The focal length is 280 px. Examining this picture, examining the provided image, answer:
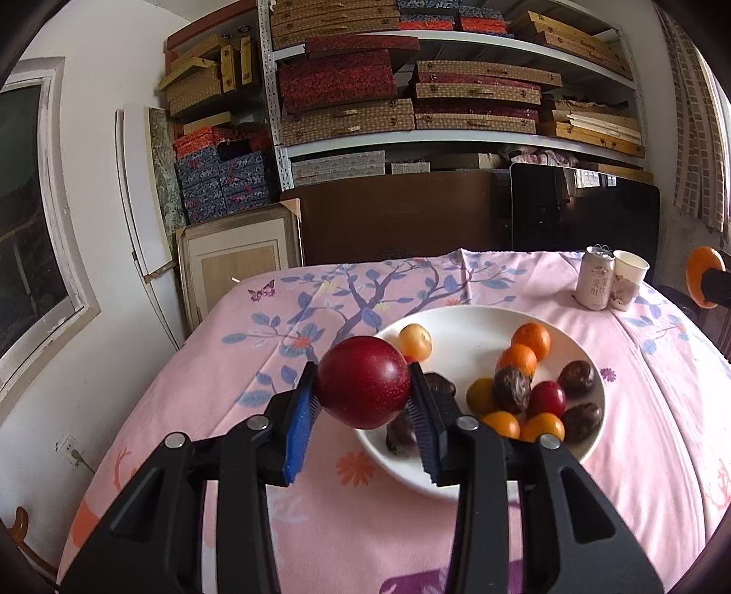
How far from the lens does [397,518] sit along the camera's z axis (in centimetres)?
16.0

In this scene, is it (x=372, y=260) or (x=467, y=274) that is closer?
(x=467, y=274)

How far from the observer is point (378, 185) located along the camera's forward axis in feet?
3.437

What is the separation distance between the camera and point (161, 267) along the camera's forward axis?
110.7 centimetres

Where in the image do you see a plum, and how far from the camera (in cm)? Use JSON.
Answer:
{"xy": [363, 381], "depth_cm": 9.6}

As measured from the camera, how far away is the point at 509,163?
1025 mm

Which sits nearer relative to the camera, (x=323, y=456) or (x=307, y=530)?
(x=307, y=530)

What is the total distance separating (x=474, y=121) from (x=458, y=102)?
0.105m

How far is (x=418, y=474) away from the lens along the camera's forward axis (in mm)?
171

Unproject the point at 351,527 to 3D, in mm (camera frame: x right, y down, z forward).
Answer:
(-7, 166, 157)

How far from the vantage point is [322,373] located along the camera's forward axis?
102 mm

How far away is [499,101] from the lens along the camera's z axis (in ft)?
2.696

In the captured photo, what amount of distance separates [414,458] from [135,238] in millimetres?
1342

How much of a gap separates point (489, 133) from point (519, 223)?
15.33 inches

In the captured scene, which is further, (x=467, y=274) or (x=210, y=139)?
(x=210, y=139)

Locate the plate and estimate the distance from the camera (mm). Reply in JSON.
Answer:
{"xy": [461, 320], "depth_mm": 340}

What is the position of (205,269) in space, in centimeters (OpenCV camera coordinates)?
(-72.3, -14.4, 115.5)

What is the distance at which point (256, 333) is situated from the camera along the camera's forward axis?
1.316ft

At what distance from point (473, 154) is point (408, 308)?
0.949 m
